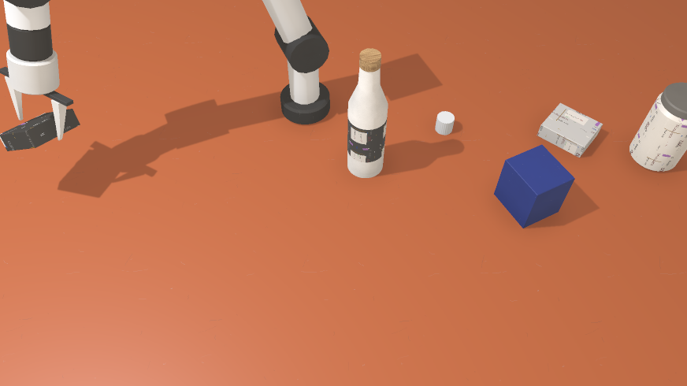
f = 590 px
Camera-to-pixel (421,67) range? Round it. 114cm.
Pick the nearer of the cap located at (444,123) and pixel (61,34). The cap located at (444,123).
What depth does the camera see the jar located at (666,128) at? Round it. 91cm.
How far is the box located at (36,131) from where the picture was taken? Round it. 83cm.
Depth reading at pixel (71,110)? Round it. 88cm.
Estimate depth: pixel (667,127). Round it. 91cm.
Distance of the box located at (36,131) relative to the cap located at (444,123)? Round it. 64cm.
